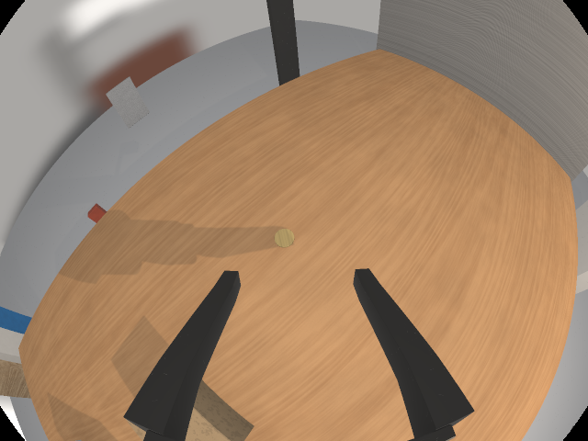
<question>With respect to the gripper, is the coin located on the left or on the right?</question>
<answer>Left.</answer>
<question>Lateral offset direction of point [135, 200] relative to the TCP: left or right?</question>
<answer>Left.</answer>
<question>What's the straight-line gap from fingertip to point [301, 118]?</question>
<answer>0.243 m.</answer>
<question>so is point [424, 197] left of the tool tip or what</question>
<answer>No.</answer>
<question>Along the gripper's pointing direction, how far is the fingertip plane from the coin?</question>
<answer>0.071 m.</answer>
